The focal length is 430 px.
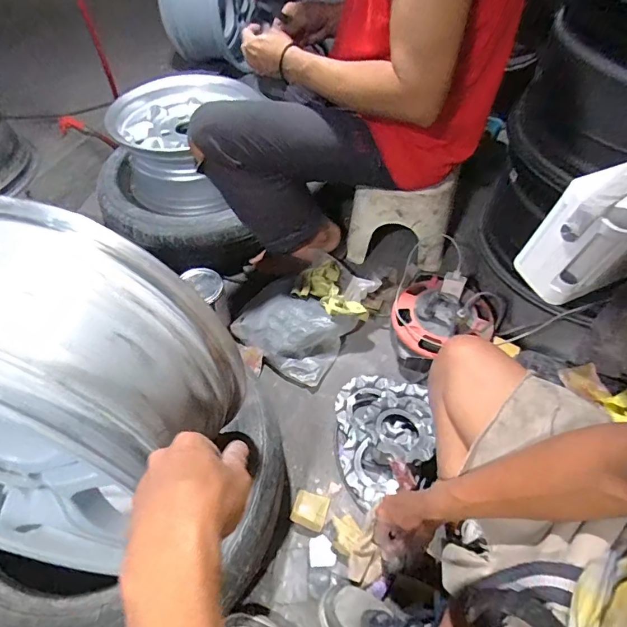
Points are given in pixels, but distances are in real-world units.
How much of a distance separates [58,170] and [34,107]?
0.775 m

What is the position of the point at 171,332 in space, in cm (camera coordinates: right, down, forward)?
(-15.5, 2.0, 47.2)

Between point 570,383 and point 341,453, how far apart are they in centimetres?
39.7

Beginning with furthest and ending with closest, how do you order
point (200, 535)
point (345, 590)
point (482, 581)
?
point (345, 590)
point (482, 581)
point (200, 535)

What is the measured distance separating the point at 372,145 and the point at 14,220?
21.97 inches

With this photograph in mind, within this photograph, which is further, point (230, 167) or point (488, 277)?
point (488, 277)

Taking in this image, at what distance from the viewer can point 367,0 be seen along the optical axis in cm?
66.0

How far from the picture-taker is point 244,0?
56.72 inches

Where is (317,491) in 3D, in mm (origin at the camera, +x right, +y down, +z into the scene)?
(7, 314, 769)

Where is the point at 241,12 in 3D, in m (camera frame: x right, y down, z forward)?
(-0.242, -1.011, 1.460)

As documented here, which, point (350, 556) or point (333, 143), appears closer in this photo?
point (350, 556)

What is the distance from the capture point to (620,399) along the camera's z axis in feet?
2.094

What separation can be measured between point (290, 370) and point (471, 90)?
1.996 feet

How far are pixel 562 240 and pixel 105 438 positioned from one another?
1.861 ft

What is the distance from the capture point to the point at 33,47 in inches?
69.26

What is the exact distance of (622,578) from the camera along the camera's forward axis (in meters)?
0.392

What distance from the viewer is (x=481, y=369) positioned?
59.6cm

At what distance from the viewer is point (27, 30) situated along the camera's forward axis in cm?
172.4

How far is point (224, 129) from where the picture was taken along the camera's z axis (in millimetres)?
707

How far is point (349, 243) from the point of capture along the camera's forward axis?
1077 mm

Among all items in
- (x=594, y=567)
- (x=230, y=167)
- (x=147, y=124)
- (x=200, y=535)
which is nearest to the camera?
(x=200, y=535)

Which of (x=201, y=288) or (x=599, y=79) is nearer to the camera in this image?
(x=599, y=79)

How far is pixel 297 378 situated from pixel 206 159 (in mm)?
446
